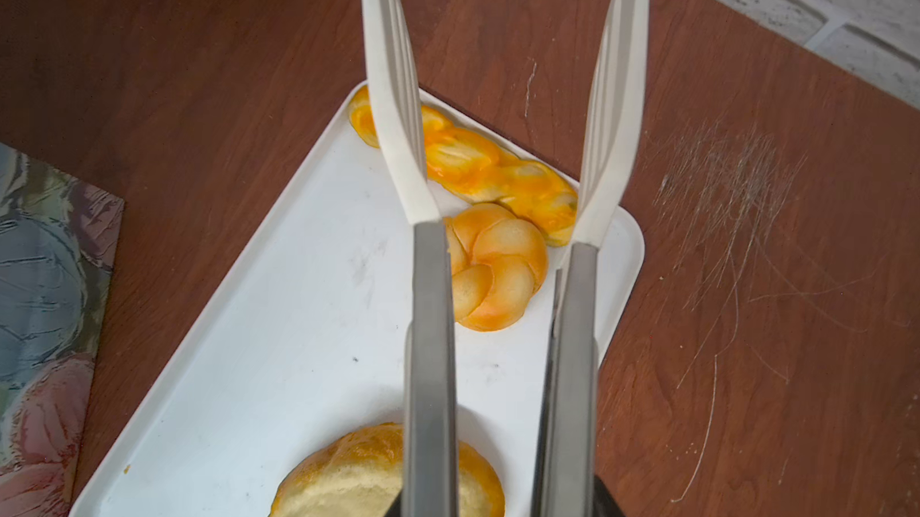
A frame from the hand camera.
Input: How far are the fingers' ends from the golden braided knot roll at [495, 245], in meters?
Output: 0.19 m
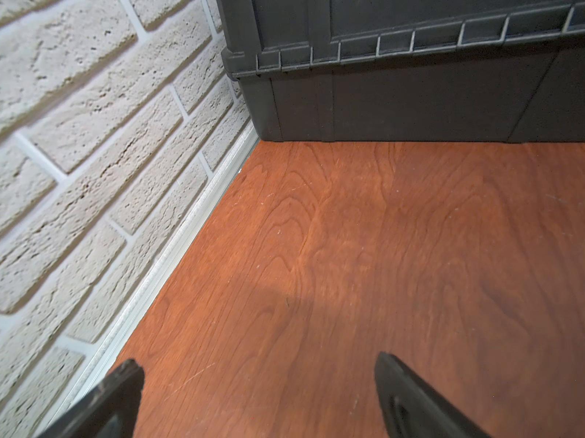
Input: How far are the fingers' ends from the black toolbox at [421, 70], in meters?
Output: 0.26 m
